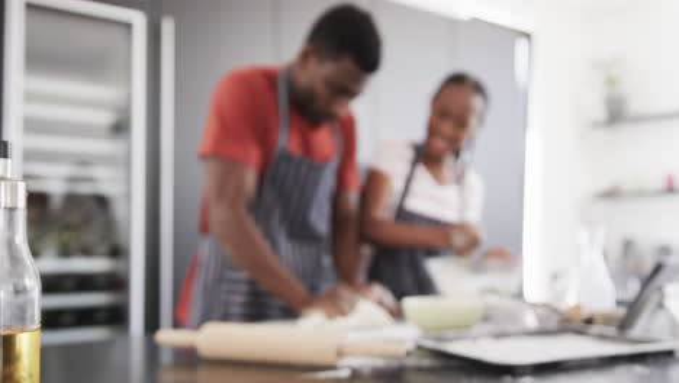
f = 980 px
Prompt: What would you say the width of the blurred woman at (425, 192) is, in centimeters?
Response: 34.7 centimeters

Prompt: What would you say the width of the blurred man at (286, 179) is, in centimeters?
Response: 41.9 centimeters

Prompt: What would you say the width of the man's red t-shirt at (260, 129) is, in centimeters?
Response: 46.2 centimeters

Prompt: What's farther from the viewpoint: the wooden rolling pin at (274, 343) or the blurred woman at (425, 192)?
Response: the blurred woman

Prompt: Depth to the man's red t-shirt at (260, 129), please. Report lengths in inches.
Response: 100.2 inches

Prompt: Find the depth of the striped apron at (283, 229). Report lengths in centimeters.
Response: 258.8 centimeters

